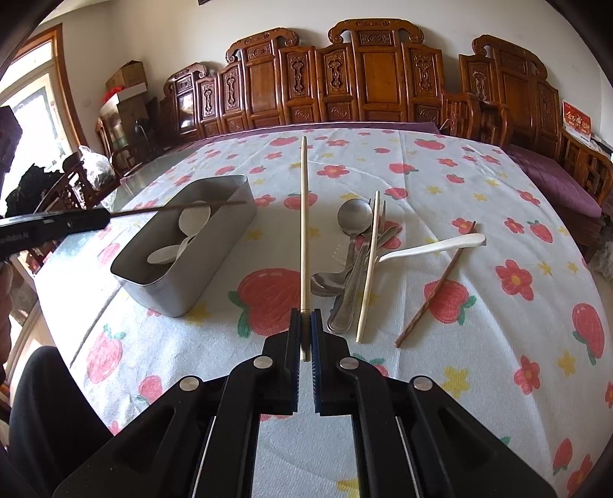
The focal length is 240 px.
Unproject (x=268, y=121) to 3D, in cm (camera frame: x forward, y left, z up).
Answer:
(127.6, 22.9, 85.2)

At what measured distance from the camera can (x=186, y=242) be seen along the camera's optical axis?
0.897ft

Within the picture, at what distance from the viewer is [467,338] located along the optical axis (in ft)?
0.507

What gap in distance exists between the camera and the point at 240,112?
129.2 centimetres

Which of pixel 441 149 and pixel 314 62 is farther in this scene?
pixel 314 62

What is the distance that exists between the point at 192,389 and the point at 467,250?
27.6 centimetres

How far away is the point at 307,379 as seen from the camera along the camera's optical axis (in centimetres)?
16.2

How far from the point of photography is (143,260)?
26.8 cm

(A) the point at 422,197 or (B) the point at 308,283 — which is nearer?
(B) the point at 308,283

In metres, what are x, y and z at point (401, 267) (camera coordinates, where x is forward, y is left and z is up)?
(0.222, -0.095, -0.009)

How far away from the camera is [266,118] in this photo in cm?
126.9

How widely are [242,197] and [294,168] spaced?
0.594ft

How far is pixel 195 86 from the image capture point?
1.271 metres

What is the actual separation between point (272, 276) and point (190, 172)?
1.586 ft

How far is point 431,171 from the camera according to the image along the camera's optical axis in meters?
0.359

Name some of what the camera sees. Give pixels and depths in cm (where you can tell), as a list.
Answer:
- fork (358, 267): 23.0 cm
- tray (215, 265): 25.4 cm
- white spoon (432, 245): 17.9 cm
- light bamboo chopstick (303, 214)
- brown chopstick (436, 289): 19.1 cm

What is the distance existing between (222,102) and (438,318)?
172.7 cm

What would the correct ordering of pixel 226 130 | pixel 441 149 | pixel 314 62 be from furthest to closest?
pixel 226 130 → pixel 314 62 → pixel 441 149
